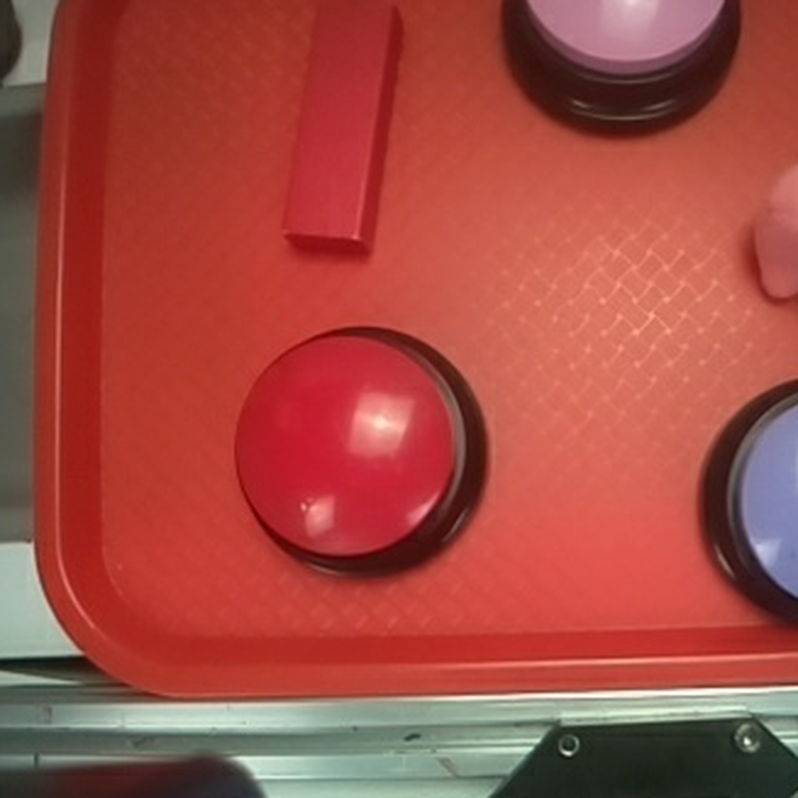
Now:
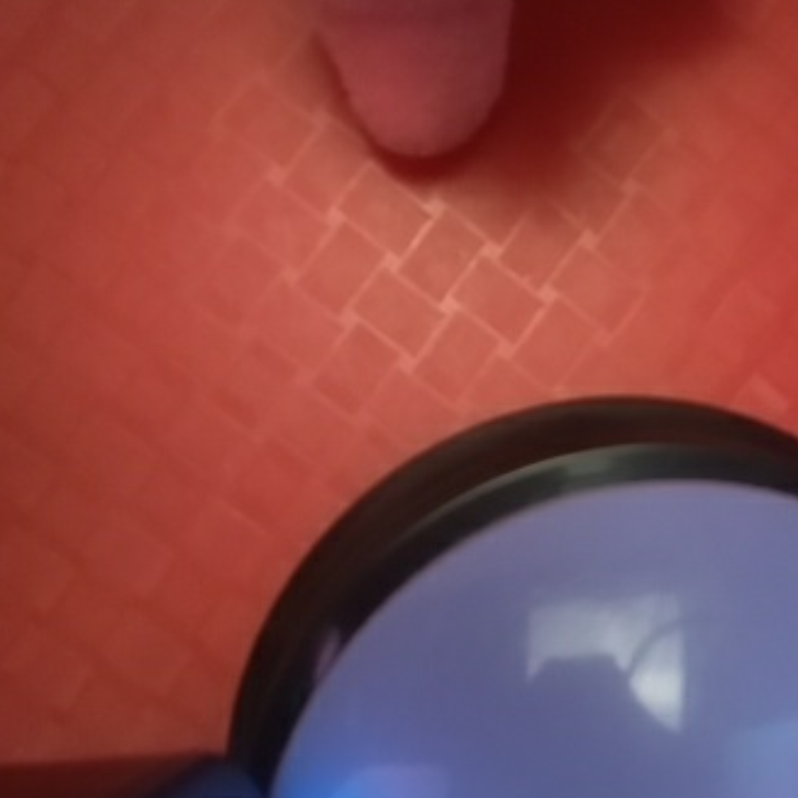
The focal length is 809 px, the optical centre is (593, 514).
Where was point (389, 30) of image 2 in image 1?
[784, 265]
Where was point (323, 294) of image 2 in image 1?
[741, 336]
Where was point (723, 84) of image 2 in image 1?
out of view
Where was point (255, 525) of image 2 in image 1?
[712, 407]
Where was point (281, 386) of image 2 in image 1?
[725, 364]
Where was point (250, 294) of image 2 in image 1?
[718, 334]
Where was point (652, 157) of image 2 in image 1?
out of view
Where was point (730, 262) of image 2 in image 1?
out of view
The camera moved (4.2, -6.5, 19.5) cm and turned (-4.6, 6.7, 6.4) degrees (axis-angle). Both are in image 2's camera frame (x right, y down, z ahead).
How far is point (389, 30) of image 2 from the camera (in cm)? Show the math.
Match in image 1: (784, 265)
Lens distortion: too large to triangulate
Depth by eye ≈ 7.5 cm
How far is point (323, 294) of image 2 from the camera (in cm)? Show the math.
Match in image 1: (741, 336)
Lens distortion: small
Corrected for the turn = (741, 336) rotated by (4.6, -6.7, -6.4) degrees = (623, 259)
Parallax in x = 623 − 323 = 300 px
Pixels from centre = 623 − 593 = 30 px
Depth = (focal length × move right − pixels from centre × move ahead) / parallax = (809 × 4.2 − 30 × 19.5) / 300 = (3397.8 − 585) / 300 = 2812.8 / 300 = 9.4 cm
